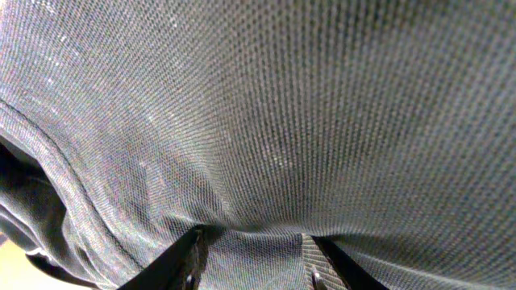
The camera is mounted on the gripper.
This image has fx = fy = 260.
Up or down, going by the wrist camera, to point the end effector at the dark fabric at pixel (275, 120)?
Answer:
I'd say up.
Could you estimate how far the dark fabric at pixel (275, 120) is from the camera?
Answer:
About 0.065 m.
